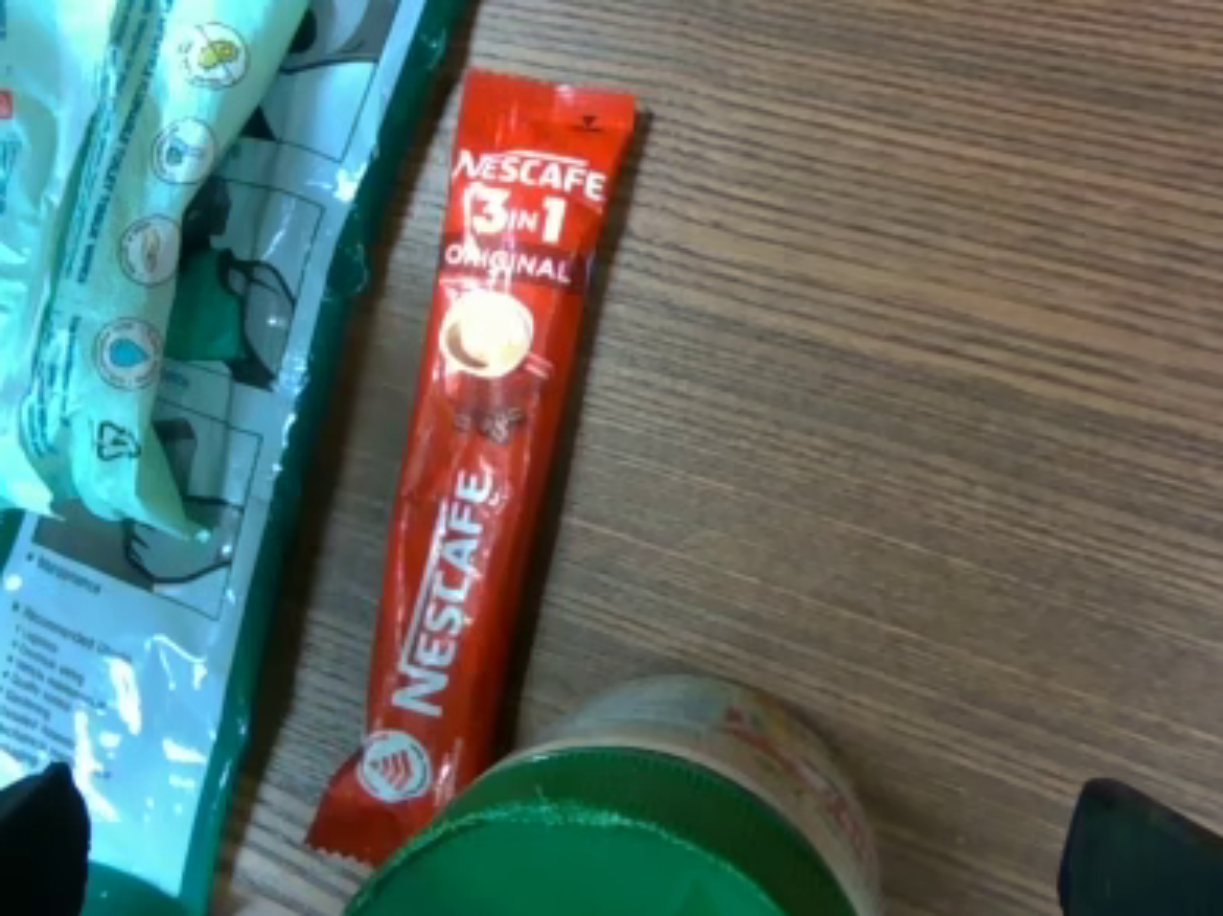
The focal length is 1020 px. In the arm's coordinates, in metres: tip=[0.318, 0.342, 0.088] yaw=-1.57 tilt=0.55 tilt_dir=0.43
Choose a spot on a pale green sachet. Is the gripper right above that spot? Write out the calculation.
Pale green sachet: at (105, 45)
Spot straight below the gripper: (621, 772)
Error right in the image ≈ -0.102 m
Error up in the image ≈ 0.112 m
Image right, in the arm's axes = (cos(yaw), sin(yaw)) = (cos(-1.57), sin(-1.57)) = (0.001, -1.000)
Image up, in the arm's axes = (-sin(yaw), cos(yaw)) = (1.000, 0.001)
Move = error right × image right + error up × image up = -0.102 × (0.001, -1.000) + 0.112 × (1.000, 0.001) = (0.112, 0.102) m
Goal = tip + move = (0.318, 0.342) + (0.112, 0.102) = (0.430, 0.444) m
Length of the move = √(0.112² + 0.102²) = 0.151 m
Lined up (within 0.02 m)? 0.151 ≥ 0.02, so no
